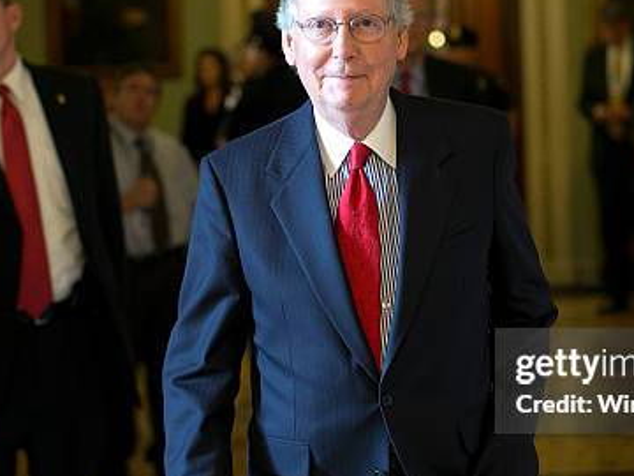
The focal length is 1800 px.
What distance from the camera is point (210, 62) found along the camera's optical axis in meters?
10.6

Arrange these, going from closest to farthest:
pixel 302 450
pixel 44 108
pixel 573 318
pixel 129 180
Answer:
pixel 302 450, pixel 44 108, pixel 129 180, pixel 573 318

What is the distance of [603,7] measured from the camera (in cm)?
1206

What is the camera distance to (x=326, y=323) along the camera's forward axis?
2.70 m

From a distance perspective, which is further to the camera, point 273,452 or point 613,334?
point 613,334

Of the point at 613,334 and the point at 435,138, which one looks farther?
the point at 613,334

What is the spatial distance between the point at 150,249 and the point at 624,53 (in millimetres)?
5898

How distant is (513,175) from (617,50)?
9.13m

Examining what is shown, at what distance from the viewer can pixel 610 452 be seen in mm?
7334

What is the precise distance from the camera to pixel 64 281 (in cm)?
441

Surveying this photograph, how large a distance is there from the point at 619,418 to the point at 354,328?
2782 millimetres

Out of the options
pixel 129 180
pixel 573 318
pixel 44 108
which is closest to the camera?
pixel 44 108

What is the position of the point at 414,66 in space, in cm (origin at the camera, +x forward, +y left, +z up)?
(562, -30, 54)

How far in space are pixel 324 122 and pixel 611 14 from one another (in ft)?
29.9

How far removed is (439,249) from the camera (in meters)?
2.72

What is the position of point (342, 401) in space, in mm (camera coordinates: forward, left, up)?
(2711, -38, -245)

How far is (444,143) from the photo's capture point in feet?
9.16

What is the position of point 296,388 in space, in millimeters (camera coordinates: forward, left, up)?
(2732, 31, -228)

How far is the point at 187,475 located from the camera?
2748mm

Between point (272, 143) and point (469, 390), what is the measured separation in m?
0.49

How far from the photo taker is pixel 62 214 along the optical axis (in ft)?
14.6

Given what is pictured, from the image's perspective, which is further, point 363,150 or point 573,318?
point 573,318

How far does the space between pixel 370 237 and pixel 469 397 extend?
294mm
